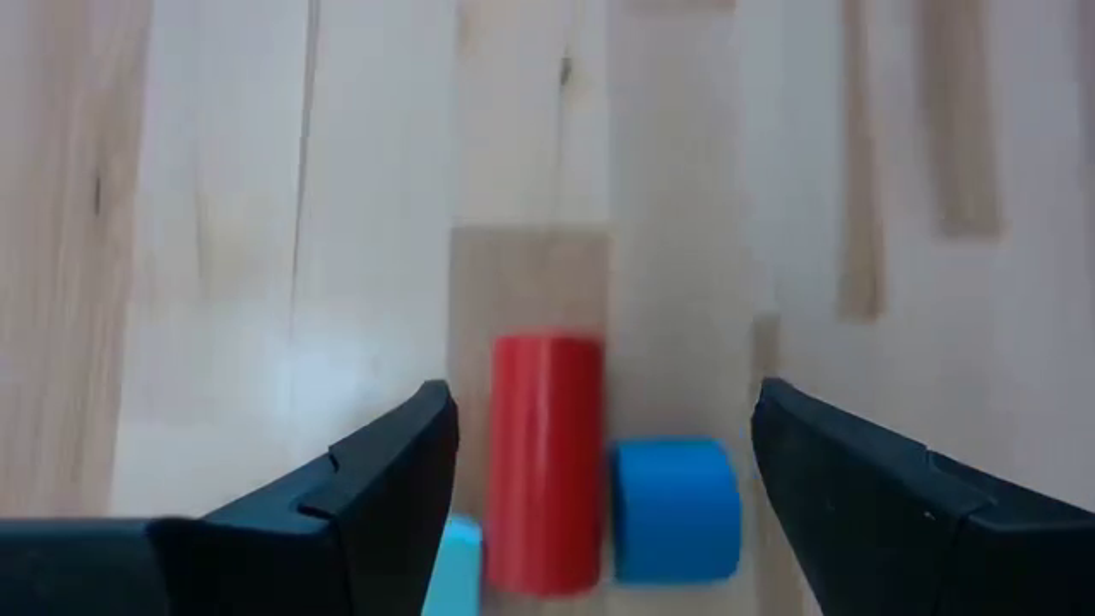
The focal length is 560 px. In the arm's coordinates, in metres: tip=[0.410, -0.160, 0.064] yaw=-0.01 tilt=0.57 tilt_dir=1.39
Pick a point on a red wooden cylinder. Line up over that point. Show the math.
Red wooden cylinder: at (546, 461)
Where the gripper would land: (584, 414)
Offset right in the picture ≈ -0.010 m
Offset up in the picture ≈ -0.011 m
Picture right, in the arm's axes = (cos(yaw), sin(yaw)) = (cos(-0.01), sin(-0.01)) = (1.000, -0.010)
Picture up, in the arm's axes = (-sin(yaw), cos(yaw)) = (0.010, 1.000)
Move = offset right × picture right + offset up × picture up = -0.010 × (1.000, -0.010) + (-0.011) × (0.010, 1.000) = (-0.010, -0.011) m
New position = tip + move = (0.410, -0.160) + (-0.010, -0.011) = (0.400, -0.171) m
Length of the move = √((-0.010)² + (-0.011)²) = 0.015 m
Lined up before the move (within 0.02 m)? 0.015 < 0.02, so yes
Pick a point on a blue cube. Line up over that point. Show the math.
Blue cube: at (674, 510)
Where the gripper would land: (584, 414)
Offset right in the picture ≈ 0.024 m
Offset up in the picture ≈ -0.025 m
Picture right, in the arm's axes = (cos(yaw), sin(yaw)) = (cos(-0.01), sin(-0.01)) = (1.000, -0.010)
Picture up, in the arm's axes = (-sin(yaw), cos(yaw)) = (0.010, 1.000)
Move = offset right × picture right + offset up × picture up = 0.024 × (1.000, -0.010) + (-0.025) × (0.010, 1.000) = (0.024, -0.025) m
New position = tip + move = (0.410, -0.160) + (0.024, -0.025) = (0.434, -0.185) m
Length of the move = √(0.024² + (-0.025)²) = 0.035 m
Lined up before the move (within 0.02 m)? 0.035 ≥ 0.02, so no
